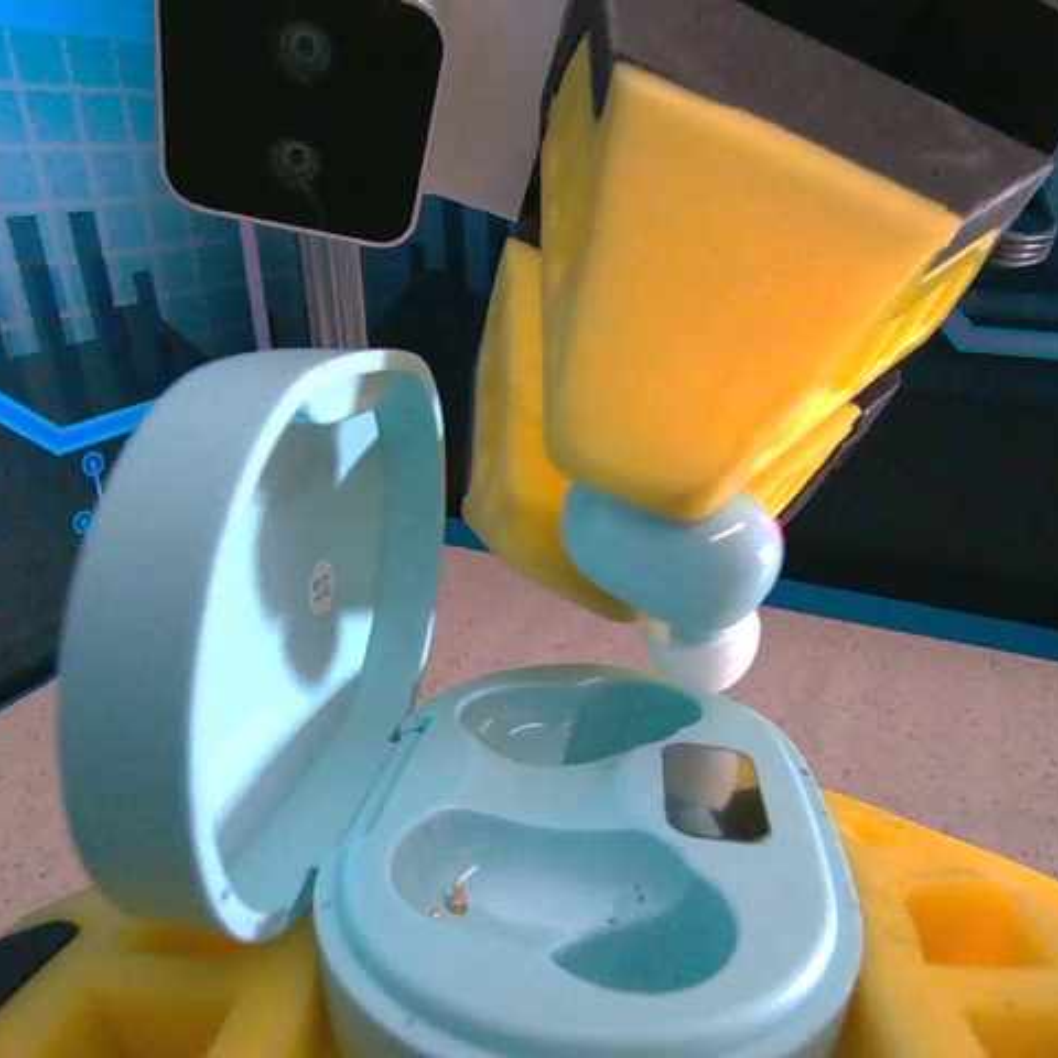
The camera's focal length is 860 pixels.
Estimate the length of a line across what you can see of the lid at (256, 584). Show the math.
True span: about 3.7 cm
Opposite edges: (179, 922), (310, 351)
Span in pixels = sqrt((310 - 179)^2 + (922 - 351)^2) = 586 px
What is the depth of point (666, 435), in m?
0.073
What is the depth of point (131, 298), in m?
0.626
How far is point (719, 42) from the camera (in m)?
0.085
